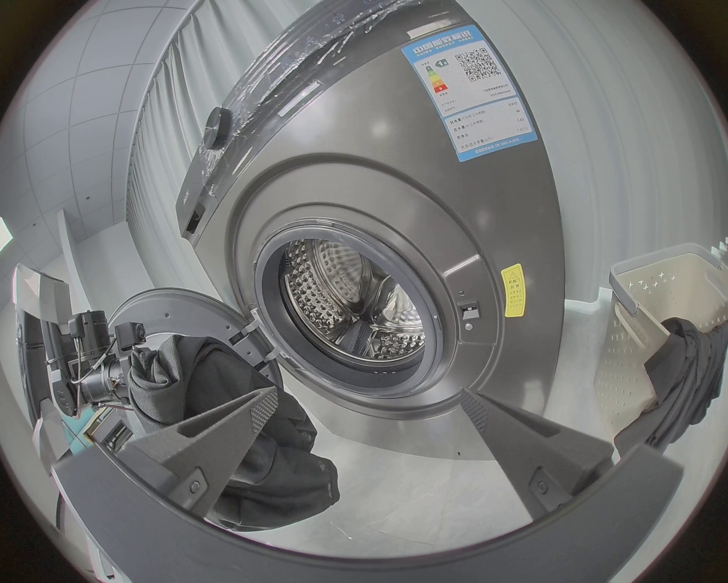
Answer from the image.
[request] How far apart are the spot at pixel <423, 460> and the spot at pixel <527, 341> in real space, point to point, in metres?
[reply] 0.477
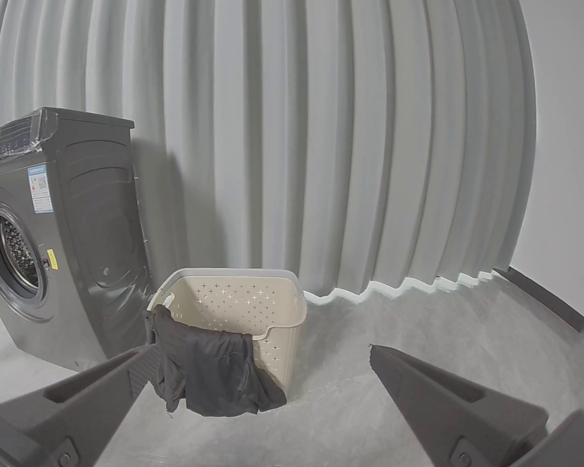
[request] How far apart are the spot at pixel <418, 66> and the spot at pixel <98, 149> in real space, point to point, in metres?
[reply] 1.291
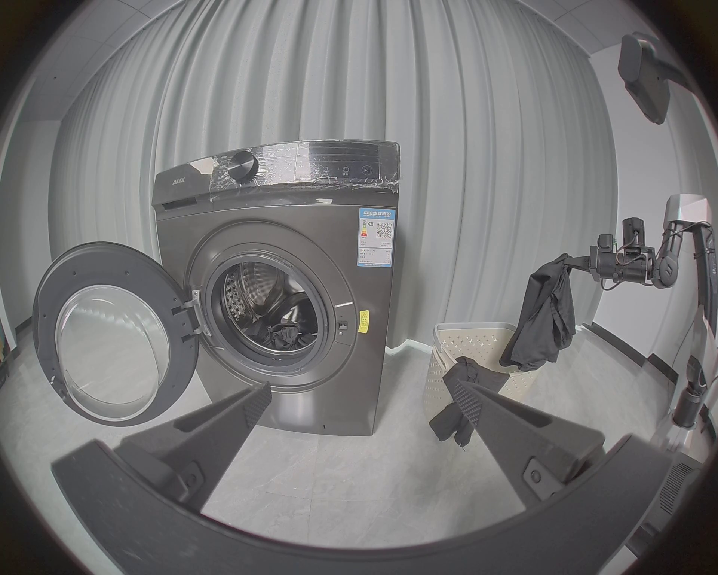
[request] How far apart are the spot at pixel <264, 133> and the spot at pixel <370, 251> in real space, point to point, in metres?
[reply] 0.871
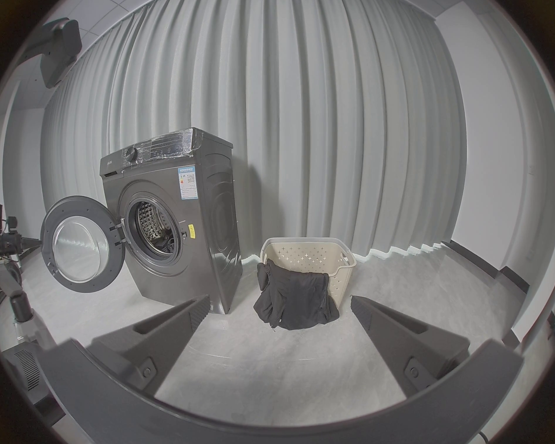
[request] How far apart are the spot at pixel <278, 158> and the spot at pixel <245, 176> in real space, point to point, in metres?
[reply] 0.256
